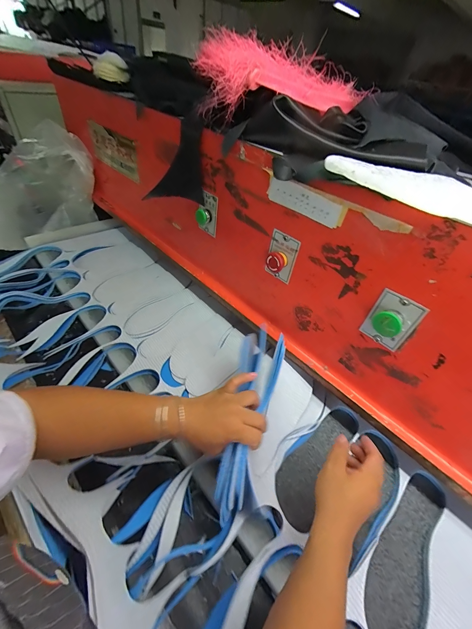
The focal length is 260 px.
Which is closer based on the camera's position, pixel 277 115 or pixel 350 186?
pixel 350 186

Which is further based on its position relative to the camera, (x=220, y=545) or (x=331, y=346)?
(x=331, y=346)

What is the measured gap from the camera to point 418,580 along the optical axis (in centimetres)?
38.4

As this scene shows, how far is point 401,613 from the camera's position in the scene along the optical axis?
36.0 cm

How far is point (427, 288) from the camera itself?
0.345 m

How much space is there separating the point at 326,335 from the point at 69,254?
74.6cm

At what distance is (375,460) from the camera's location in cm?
36.0

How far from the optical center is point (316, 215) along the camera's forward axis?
41.2cm

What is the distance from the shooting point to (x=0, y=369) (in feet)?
1.664

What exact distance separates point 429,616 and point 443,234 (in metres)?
0.498

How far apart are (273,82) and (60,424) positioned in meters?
0.598

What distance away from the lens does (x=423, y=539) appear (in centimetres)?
41.9

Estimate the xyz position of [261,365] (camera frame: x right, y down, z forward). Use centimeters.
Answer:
(4.7, 9.3, 48.6)

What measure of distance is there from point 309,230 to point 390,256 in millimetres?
130

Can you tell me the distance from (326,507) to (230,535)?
0.503ft

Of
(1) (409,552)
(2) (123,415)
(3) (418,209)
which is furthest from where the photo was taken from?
(1) (409,552)

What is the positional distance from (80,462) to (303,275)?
495mm

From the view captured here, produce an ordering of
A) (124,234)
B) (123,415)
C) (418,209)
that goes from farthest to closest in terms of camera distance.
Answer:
(124,234) → (123,415) → (418,209)

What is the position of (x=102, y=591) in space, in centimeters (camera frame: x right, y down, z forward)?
(-15.7, 32.6, 31.0)

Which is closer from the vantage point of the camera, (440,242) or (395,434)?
(440,242)

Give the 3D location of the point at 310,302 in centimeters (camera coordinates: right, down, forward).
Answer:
(14.0, -2.2, 49.5)

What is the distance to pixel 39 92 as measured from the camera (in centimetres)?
95.5

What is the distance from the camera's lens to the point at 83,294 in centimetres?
70.2
